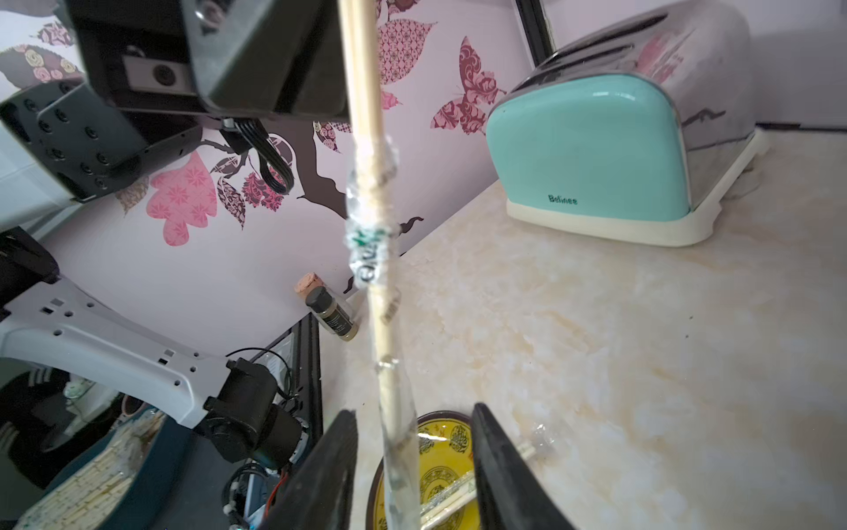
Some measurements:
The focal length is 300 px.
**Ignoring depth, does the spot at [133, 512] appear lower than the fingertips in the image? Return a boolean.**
true

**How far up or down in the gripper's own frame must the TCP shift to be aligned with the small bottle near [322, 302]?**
20.9 cm down

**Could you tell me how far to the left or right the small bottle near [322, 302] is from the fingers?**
16.0 cm to the left

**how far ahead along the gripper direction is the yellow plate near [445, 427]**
approx. 15.0 cm

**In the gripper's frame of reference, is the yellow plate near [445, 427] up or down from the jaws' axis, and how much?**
21.6 cm down

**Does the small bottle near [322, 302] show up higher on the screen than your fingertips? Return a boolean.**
true

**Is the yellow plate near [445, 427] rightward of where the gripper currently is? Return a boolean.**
true

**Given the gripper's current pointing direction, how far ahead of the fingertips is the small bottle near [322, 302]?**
approx. 36.0 cm

